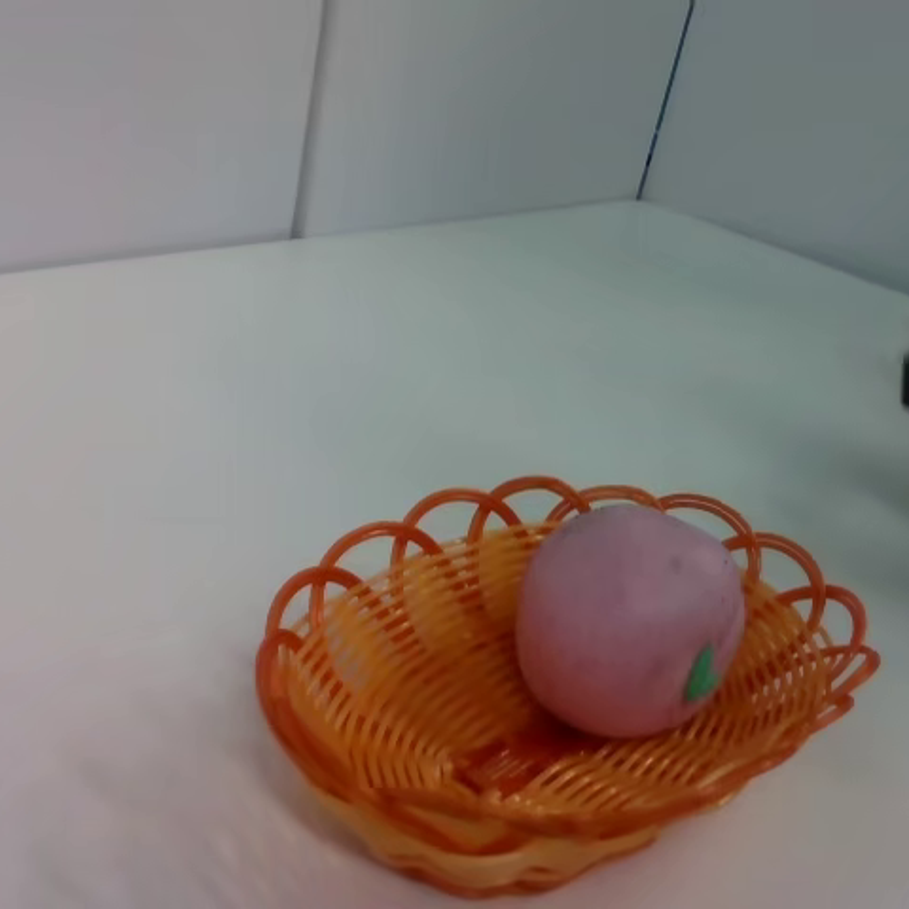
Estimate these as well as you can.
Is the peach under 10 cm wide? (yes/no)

Yes.

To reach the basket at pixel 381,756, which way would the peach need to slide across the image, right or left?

Left.

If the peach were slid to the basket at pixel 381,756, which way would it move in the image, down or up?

Down.

